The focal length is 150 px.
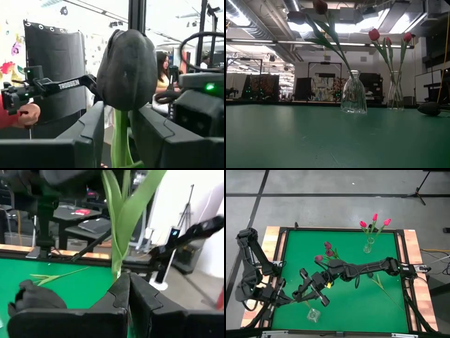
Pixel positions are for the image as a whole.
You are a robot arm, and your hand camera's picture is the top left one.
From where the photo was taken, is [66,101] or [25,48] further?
[66,101]

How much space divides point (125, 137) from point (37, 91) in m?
0.464

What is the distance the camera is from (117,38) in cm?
8.3

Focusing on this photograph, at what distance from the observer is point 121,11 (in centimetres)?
372.3

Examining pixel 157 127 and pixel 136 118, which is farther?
pixel 136 118

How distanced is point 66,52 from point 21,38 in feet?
2.155

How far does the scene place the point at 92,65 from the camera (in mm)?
2628

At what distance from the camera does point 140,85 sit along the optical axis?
0.083 meters

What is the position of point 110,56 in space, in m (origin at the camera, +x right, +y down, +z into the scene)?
(-0.001, -0.015, 0.084)

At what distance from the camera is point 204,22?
59.48 inches

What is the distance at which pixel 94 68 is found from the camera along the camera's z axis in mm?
2680

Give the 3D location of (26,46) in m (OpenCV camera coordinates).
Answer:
(-1.030, -0.446, 1.735)

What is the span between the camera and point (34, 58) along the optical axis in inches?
71.59

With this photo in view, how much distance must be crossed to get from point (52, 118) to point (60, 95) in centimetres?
35.2

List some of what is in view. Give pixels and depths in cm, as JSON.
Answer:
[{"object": "black tulip", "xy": [127, 70], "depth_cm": 8.0}]

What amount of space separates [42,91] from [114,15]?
356.0 cm

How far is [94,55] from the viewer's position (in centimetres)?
265.2

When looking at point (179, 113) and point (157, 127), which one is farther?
point (179, 113)
